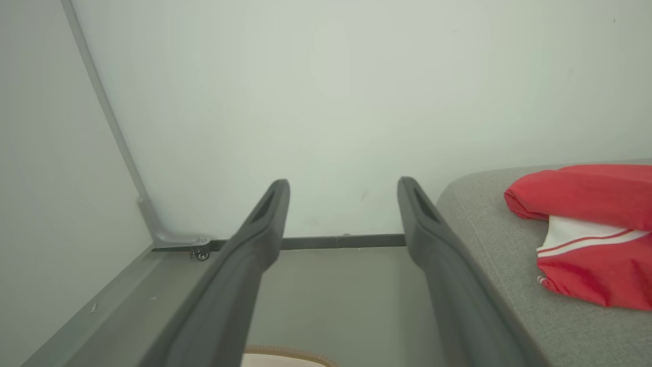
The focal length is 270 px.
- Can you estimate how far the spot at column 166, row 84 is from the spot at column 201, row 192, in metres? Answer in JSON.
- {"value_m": 0.343}
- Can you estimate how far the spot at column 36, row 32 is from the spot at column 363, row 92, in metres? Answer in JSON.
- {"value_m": 0.843}
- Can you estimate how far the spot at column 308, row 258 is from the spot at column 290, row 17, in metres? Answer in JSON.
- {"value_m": 0.688}
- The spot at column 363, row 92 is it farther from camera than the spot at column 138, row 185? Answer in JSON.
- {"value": false}
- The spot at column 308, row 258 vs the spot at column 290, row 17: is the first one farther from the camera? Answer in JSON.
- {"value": true}
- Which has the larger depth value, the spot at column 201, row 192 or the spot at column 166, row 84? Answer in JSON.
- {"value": "spot at column 201, row 192"}
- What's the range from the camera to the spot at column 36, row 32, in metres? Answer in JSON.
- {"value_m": 0.677}
